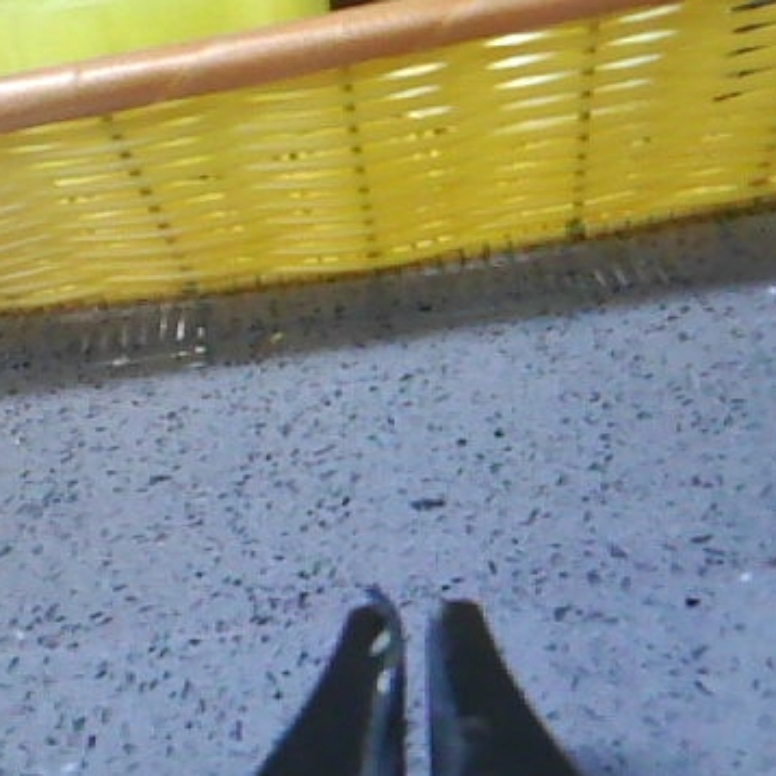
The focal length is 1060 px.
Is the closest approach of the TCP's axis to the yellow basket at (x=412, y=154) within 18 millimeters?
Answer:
No.
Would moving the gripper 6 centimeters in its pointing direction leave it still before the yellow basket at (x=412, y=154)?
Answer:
Yes.
